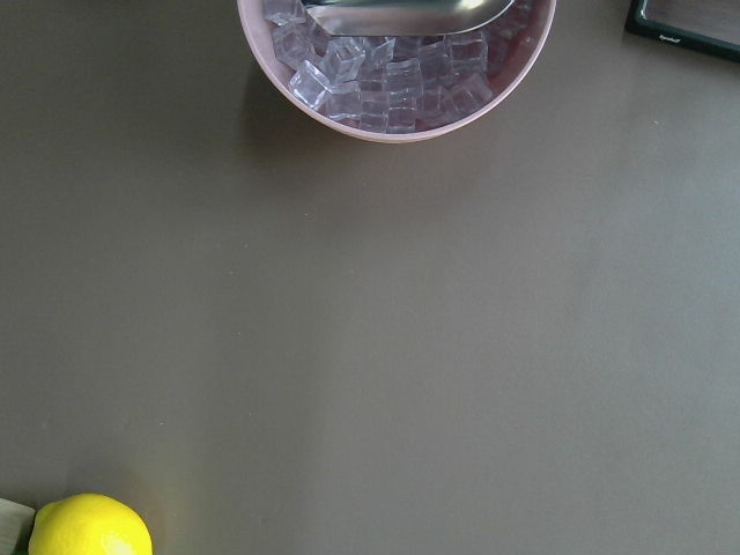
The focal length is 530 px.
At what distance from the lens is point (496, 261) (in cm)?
42.6

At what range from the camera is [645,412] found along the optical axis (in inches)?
16.64

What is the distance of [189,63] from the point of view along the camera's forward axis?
1.415ft

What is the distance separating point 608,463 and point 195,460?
0.33 metres

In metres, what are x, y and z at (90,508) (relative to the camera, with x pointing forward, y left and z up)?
(0.390, 0.205, -0.170)

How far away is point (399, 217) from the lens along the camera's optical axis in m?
0.43

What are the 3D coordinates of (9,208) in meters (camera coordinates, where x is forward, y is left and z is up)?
(0.431, 0.292, 0.054)

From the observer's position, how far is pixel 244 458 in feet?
1.40

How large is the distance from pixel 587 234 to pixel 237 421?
1.038 feet

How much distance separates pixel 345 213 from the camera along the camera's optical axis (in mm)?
428

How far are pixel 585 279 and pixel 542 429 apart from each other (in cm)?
12.4

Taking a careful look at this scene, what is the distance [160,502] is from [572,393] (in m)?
0.34

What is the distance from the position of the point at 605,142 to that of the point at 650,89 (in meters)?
0.06

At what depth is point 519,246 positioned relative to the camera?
0.43m

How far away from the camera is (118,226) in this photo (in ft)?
1.41

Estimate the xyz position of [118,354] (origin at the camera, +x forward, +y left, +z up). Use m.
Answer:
(0.428, 0.203, -0.063)

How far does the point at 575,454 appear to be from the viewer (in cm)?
42.3

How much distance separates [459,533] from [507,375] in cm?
13.1
